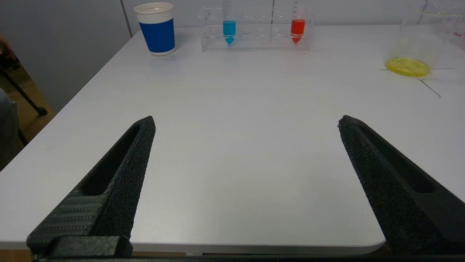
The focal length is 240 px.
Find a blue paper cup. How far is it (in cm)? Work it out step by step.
Position in the image: (154, 13)
Endpoints: (142, 30), (173, 28)
Size in pixels = √((173 - 142)² + (30 - 28)²) = 31 px
Actual size ≈ 6.4 cm
Distance = focal length · actual size / size in pixels = 240 · 6.4 / 31 = 49.5 cm
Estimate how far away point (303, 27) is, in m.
0.489
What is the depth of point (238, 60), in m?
0.487
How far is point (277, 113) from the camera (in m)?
0.347
